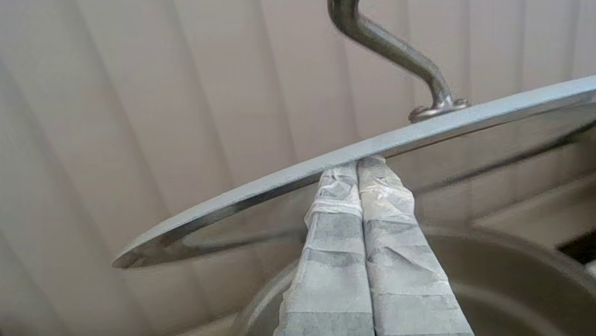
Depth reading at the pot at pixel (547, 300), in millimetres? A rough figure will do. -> Close to 357 mm.
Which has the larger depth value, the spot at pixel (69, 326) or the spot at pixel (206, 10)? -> I'd go with the spot at pixel (69, 326).
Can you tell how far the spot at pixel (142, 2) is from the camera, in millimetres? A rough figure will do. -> That's 377 mm.
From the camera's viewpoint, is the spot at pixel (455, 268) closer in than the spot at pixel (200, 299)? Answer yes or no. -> yes
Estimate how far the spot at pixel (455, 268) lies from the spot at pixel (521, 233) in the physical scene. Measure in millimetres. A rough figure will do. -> Estimated: 186 mm.
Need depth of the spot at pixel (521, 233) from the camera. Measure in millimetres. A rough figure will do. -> The depth is 539 mm.
